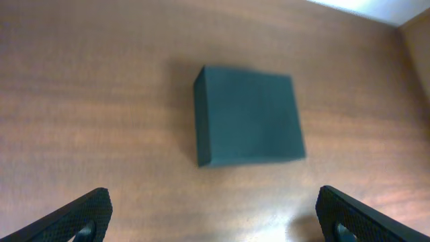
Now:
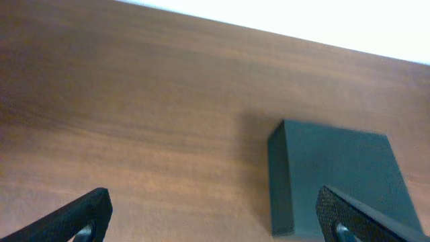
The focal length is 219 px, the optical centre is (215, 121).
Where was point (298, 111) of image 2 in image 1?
[223, 56]
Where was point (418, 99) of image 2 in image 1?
[324, 41]
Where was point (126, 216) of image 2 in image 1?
[58, 170]
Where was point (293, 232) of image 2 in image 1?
[210, 162]
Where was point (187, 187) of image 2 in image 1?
[118, 137]
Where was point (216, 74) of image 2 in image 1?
[137, 18]
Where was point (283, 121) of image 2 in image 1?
[203, 68]
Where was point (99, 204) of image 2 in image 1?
on the gripper
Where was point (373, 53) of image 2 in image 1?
out of view
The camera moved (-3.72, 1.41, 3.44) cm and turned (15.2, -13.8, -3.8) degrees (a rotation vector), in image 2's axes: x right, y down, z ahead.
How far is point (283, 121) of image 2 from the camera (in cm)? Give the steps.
Same point in image 1: (203, 68)
Lens distortion: small
Corrected for the turn = (203, 68) rotated by (-15.2, 13.8, 3.8) degrees = (258, 128)
Parallax in x = 258 − 283 = -25 px
Pixels from centre = 258 − 215 = 43 px
Depth = (focal length × move right − pixels from centre × move ahead) ÷ parallax = (219 × (-3.72) − 43 × 3.44) ÷ (-25) = (-814.68 − 147.92) ÷ (-25) = -962.6 ÷ (-25) = 38.5 cm
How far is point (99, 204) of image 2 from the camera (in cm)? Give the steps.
Same point in image 1: it moves with the camera, so can't triangulate
Estimated depth ≈ 8.6 cm
